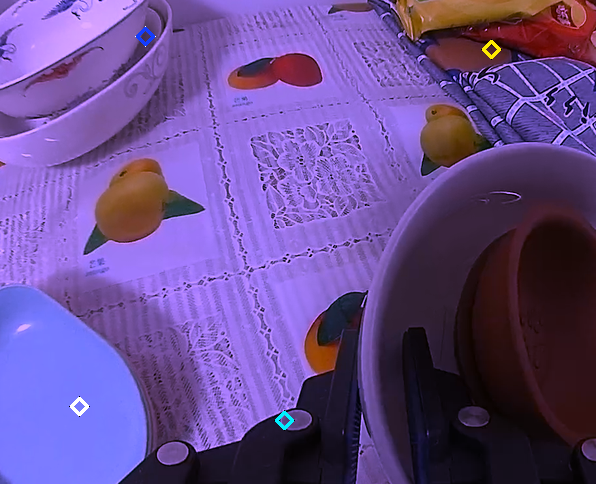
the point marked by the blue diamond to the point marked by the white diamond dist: 26 cm
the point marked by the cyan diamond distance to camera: 8 cm
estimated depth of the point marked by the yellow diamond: 36 cm
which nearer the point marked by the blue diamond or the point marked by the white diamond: The point marked by the white diamond
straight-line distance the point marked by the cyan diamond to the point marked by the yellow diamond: 43 cm
